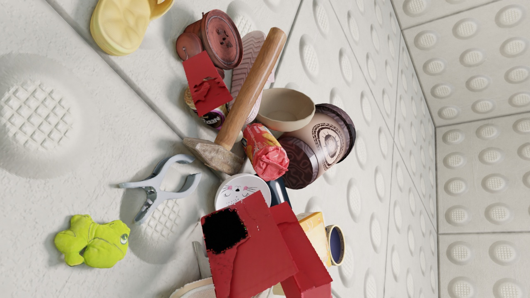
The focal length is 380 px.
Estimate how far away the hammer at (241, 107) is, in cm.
72.9
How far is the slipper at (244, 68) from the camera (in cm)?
85.9
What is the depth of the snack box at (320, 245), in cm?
91.3
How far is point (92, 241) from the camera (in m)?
0.501
